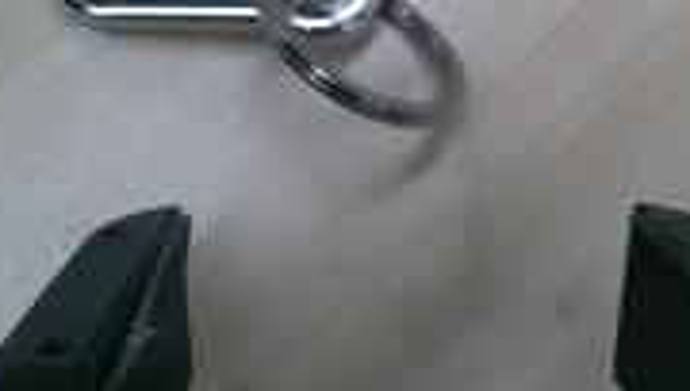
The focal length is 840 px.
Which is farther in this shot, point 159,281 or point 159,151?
point 159,151

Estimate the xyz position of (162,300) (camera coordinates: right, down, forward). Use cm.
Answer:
(-1.8, 1.1, 8.2)

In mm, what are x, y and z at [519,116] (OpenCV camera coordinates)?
(25, -11, 123)

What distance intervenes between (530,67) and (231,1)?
0.04 metres

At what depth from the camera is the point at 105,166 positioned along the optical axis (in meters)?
0.12

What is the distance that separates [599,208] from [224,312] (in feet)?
0.18

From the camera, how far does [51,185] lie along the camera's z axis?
0.11 m

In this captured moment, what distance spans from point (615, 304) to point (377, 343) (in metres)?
0.04

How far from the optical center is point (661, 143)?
0.12 meters

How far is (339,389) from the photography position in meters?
0.12

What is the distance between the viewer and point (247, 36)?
119mm

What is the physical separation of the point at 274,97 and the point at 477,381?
1.95 inches

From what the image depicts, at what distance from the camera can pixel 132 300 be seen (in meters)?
0.08

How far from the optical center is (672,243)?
0.09m

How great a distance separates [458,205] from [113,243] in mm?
53

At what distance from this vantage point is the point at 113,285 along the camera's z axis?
7.6cm

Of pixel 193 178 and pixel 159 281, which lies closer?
pixel 159 281

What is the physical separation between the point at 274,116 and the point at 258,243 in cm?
1.8

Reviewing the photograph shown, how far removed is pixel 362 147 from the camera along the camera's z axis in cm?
12.0

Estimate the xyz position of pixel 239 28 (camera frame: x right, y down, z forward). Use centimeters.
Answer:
(-1.5, -2.4, 11.9)

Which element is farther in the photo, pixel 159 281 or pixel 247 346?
pixel 247 346
